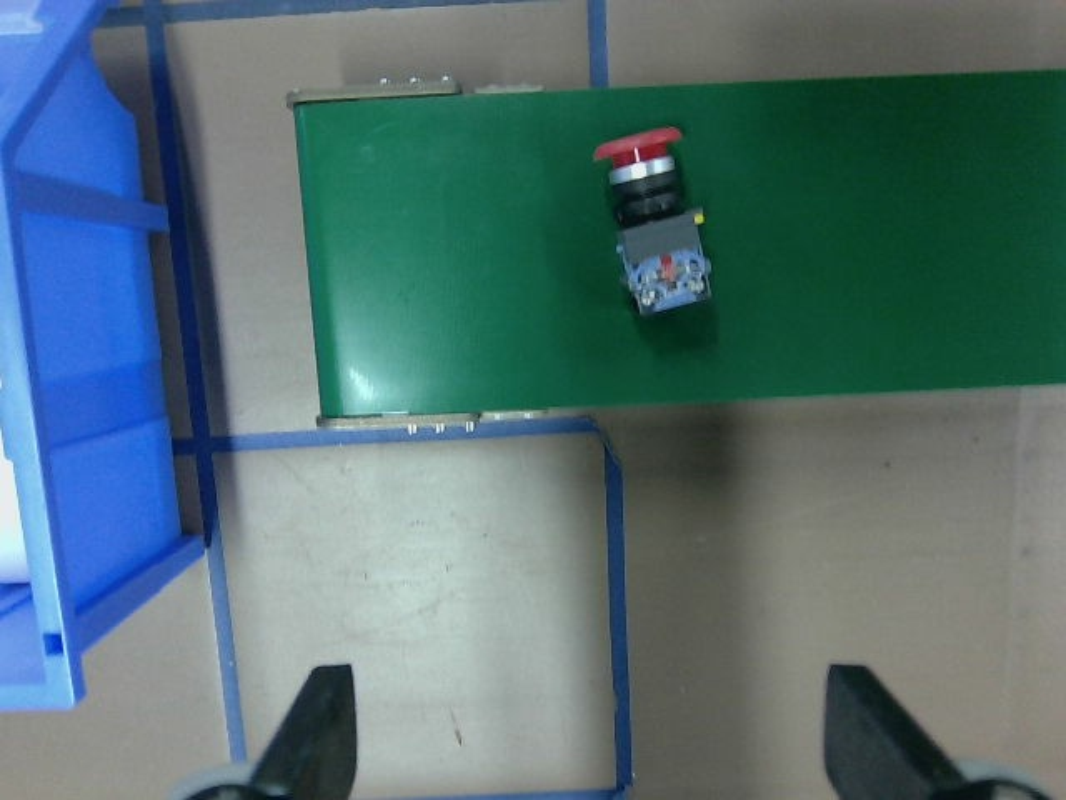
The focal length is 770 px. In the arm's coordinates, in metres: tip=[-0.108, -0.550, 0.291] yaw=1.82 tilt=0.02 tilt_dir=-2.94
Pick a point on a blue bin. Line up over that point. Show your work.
Blue bin: at (84, 415)
Spot straight below the gripper: (562, 453)
Offset right in the image ≈ -0.225 m
Offset up in the image ≈ 0.038 m
Image right, in the arm's axes = (cos(yaw), sin(yaw)) = (cos(1.82), sin(1.82)) = (-0.247, 0.969)
Image up, in the arm's axes = (-sin(yaw), cos(yaw)) = (-0.969, -0.247)
Move = offset right * image right + offset up * image up = -0.225 * (-0.247, 0.969) + 0.038 * (-0.969, -0.247) = (0.019, -0.227) m
Goal = tip + move = (-0.108, -0.550) + (0.019, -0.227) = (-0.089, -0.777) m
Distance to move = sqrt(0.019^2 + (-0.227)^2) = 0.228 m
Already lined up (within 0.02 m)? 0.228 >= 0.02, so no
